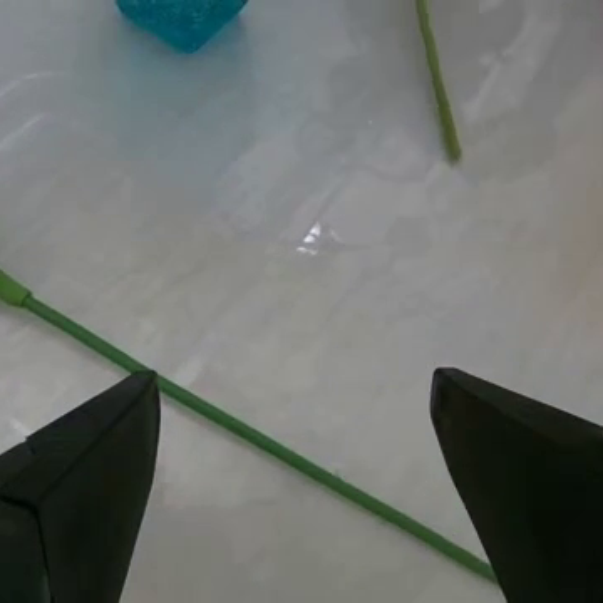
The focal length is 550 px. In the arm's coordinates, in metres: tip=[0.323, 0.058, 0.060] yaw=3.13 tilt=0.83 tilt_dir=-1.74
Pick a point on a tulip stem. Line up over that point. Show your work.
Tulip stem: pixel (203, 411)
Spot straight below the gripper: (243, 461)
Error right in the picture ~ -0.012 m
Error up in the picture ~ 0.015 m
Picture right, in the arm's axes = (cos(yaw), sin(yaw)) = (cos(3.13), sin(3.13)) = (-1.000, 0.012)
Picture up, in the arm's axes = (-sin(yaw), cos(yaw)) = (-0.012, -1.000)
Move = error right * picture right + error up * picture up = -0.012 * (-1.000, 0.012) + 0.015 * (-0.012, -1.000) = (0.012, -0.015) m
New position = tip + move = (0.323, 0.058) + (0.012, -0.015) = (0.335, 0.043) m
Distance to move = sqrt(0.012**2 + (-0.015)**2) = 0.019 m
Lined up to begin with (within 0.02 m)? 0.019 < 0.02, so yes
